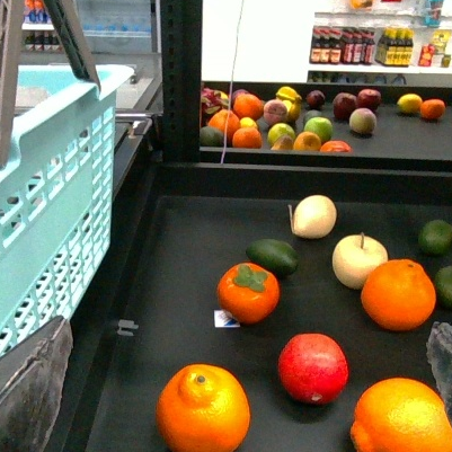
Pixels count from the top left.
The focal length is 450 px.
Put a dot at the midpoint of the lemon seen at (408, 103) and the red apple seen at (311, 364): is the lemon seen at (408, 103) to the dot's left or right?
right
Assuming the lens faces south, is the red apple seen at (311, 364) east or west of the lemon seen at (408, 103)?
east
